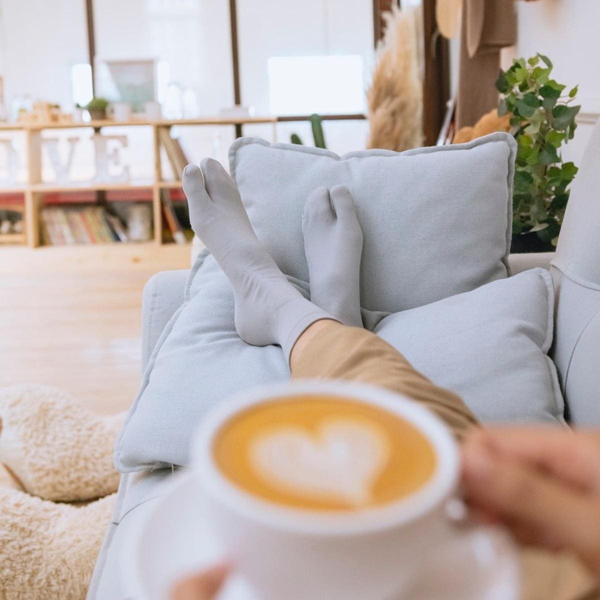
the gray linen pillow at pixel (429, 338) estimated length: 0.4 metres
